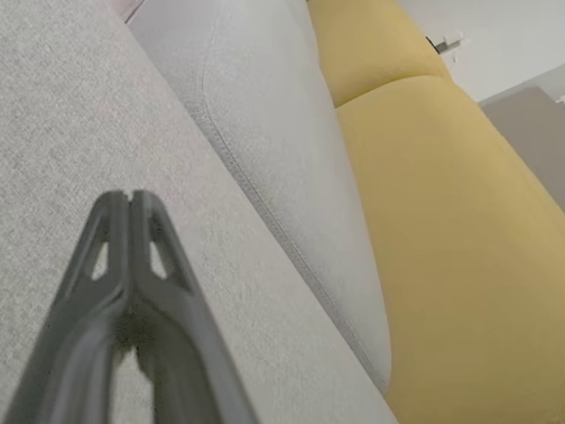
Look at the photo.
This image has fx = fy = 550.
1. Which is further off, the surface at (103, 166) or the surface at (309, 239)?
the surface at (309, 239)
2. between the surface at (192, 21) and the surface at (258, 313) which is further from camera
the surface at (192, 21)
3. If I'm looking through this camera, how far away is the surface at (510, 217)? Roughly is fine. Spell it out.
one thousand one hundred twenty-seven millimetres
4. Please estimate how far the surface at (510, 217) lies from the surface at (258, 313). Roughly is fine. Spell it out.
eight hundred eighty-four millimetres
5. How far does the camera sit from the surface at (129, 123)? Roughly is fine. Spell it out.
two hundred ninety-two millimetres
